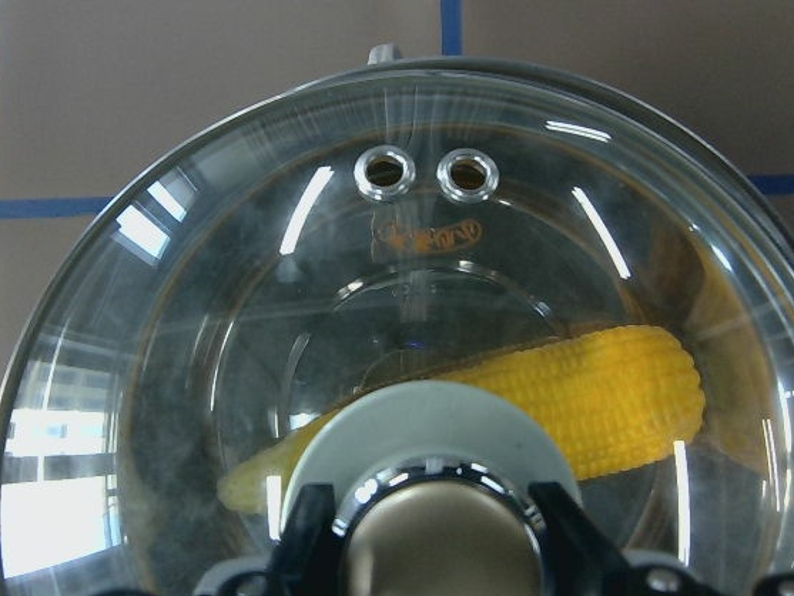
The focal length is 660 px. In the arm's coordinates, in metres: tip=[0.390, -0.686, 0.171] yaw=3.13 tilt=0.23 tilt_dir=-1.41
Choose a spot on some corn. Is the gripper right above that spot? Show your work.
Corn: at (613, 394)
Where the gripper would land: (431, 517)
Error right in the picture ≈ 0.067 m
Error up in the picture ≈ 0.025 m
Picture right, in the arm's axes = (cos(yaw), sin(yaw)) = (cos(3.13), sin(3.13)) = (-1.000, 0.012)
Picture up, in the arm's axes = (-sin(yaw), cos(yaw)) = (-0.012, -1.000)
Move = error right × picture right + error up × picture up = 0.067 × (-1.000, 0.012) + 0.025 × (-0.012, -1.000) = (-0.067, -0.024) m
Target = tip + move = (0.390, -0.686) + (-0.067, -0.024) = (0.323, -0.710) m
Distance to move = √((-0.067)² + (-0.024)²) = 0.071 m
Lined up (within 0.02 m)? 0.071 ≥ 0.02, so no
